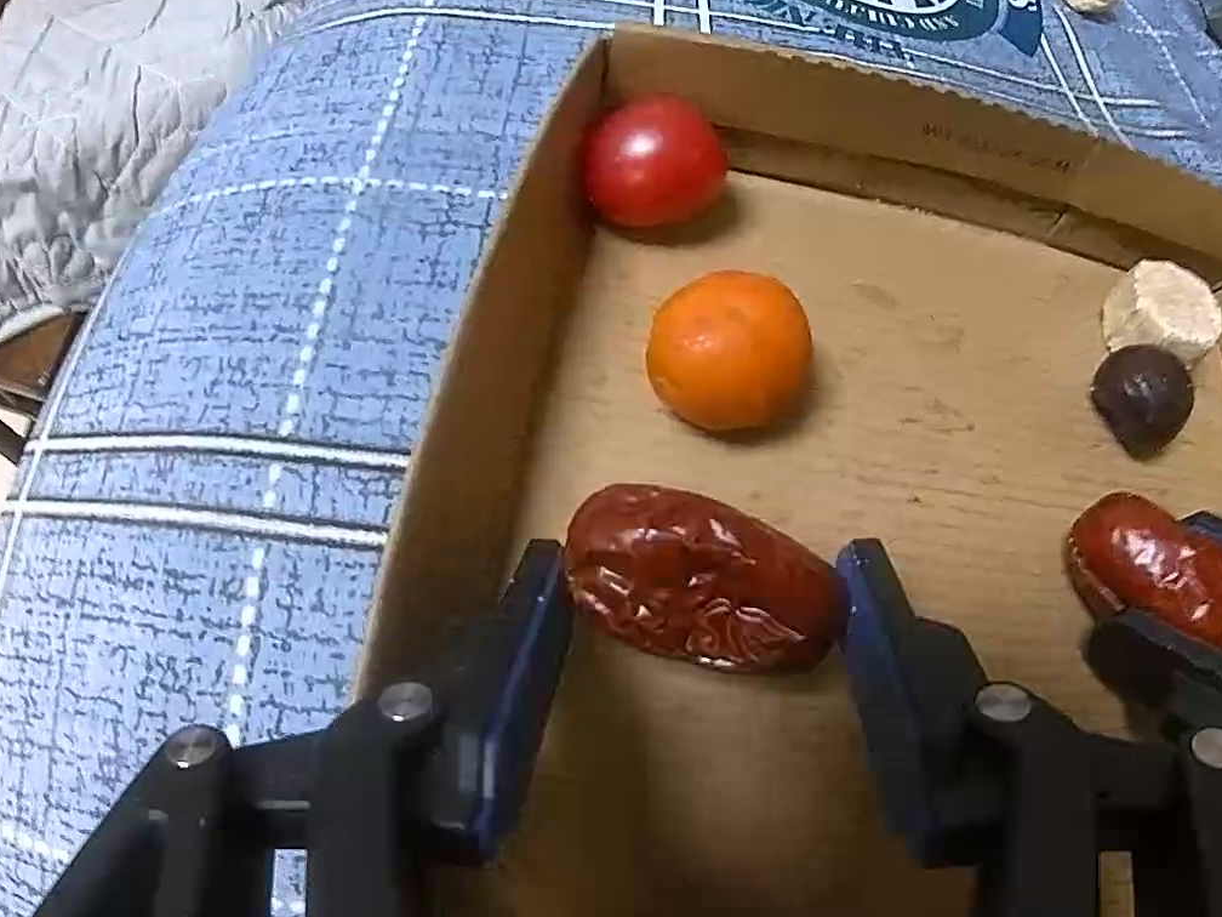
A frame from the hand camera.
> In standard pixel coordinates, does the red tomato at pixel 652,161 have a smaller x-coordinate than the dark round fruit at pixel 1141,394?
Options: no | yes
yes
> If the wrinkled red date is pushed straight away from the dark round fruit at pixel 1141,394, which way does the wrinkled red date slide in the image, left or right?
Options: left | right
left
